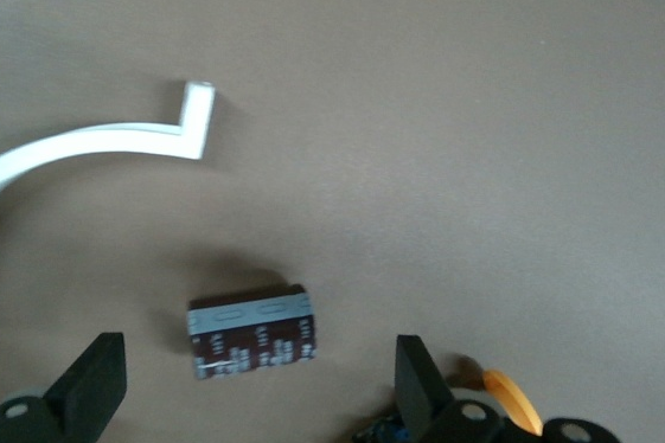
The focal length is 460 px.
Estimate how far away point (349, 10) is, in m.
0.186
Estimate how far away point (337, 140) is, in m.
0.191
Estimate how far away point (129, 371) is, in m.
0.182
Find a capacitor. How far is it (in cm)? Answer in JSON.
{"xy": [251, 332], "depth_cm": 17.1}
